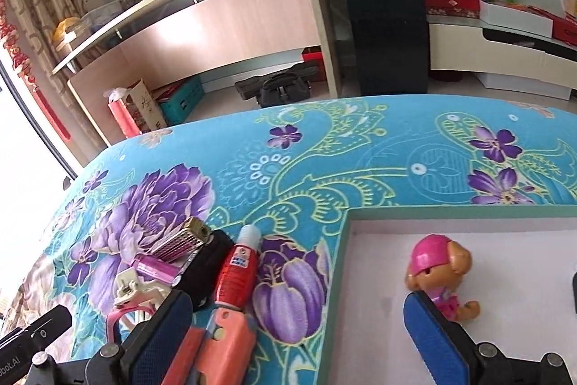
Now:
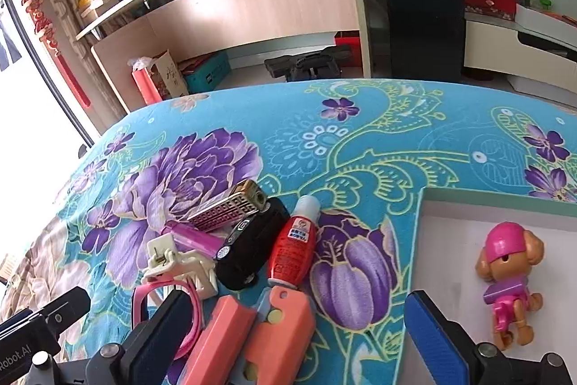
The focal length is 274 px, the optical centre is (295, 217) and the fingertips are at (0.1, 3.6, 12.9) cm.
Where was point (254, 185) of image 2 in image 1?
[198, 220]
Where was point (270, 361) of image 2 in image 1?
[214, 372]
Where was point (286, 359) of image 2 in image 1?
[227, 370]
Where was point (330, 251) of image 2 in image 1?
[270, 274]
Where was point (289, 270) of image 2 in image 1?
[231, 293]
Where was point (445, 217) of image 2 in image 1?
[378, 233]
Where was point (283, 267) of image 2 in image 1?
[226, 291]
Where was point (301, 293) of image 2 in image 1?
[241, 313]
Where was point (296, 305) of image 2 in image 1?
[235, 323]
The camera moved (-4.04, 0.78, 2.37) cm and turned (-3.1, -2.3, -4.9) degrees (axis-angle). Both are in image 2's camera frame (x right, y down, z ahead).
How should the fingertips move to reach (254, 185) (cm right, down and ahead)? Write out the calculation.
Match in image 1: (198, 220)
Lens distortion: too large to triangulate
Depth ≈ 19.1 cm
Right of the camera = (x − centre x) × depth / focal length = (254 − 295) × 19.1 / 274 = -2.9 cm
Down from the camera = (y − centre y) × depth / focal length = (185 − 217) × 19.1 / 274 = -2.2 cm
Offset = (right, down, depth) − fingertips = (-2.9, -2.2, 19.1) − (0.1, 3.6, 12.9) = (-3.0, -5.8, 6.2) cm
If I closed now, would that point be between the fingertips? no
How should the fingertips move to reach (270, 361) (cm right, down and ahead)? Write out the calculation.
Match in image 1: (214, 372)
Lens distortion: too large to triangulate
Depth ≈ 14.0 cm
Right of the camera ≈ -1.4 cm
Down from the camera ≈ 8.2 cm
Offset = (right, down, depth) − fingertips = (-1.4, 8.2, 14.0) − (0.1, 3.6, 12.9) = (-1.5, 4.6, 1.1) cm
If I closed now, would that point be between the fingertips? no
